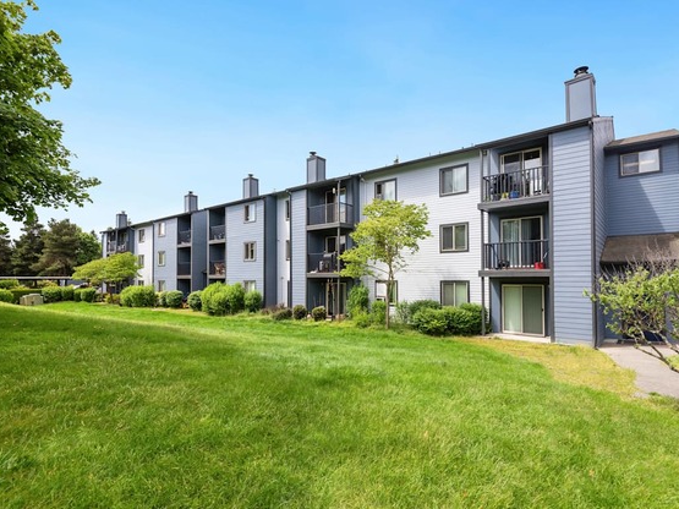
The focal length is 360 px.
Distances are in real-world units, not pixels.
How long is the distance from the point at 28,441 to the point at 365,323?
14240mm

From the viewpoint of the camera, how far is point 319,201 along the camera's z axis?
21717mm

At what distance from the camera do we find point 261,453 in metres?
3.33

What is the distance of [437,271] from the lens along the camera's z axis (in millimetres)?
16809

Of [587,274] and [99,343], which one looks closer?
[99,343]

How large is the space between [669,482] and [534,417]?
1387mm

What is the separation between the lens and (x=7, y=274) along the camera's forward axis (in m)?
53.6

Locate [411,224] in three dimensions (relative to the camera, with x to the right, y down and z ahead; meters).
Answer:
(3.11, -1.30, 15.71)

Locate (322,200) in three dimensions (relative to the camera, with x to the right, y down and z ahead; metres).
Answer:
(-1.05, -3.28, 21.74)

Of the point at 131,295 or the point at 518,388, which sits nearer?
the point at 518,388

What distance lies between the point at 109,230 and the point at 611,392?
45.0m

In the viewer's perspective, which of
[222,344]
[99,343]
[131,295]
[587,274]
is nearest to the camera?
[99,343]

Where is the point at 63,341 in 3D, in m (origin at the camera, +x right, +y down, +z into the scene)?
(-4.96, 1.57, 6.41)

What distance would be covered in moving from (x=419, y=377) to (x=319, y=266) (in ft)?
48.8

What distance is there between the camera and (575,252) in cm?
1281

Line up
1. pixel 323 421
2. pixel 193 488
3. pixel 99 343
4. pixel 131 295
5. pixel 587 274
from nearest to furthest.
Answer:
1. pixel 193 488
2. pixel 323 421
3. pixel 99 343
4. pixel 587 274
5. pixel 131 295

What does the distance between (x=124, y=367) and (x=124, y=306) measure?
2793cm

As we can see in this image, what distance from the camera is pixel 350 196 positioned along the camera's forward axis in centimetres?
1996

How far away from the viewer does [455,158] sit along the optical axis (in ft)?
54.0

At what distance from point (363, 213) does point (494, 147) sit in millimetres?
6066

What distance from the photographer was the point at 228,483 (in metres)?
2.86

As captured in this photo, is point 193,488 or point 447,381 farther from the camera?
point 447,381

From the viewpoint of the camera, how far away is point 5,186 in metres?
6.80
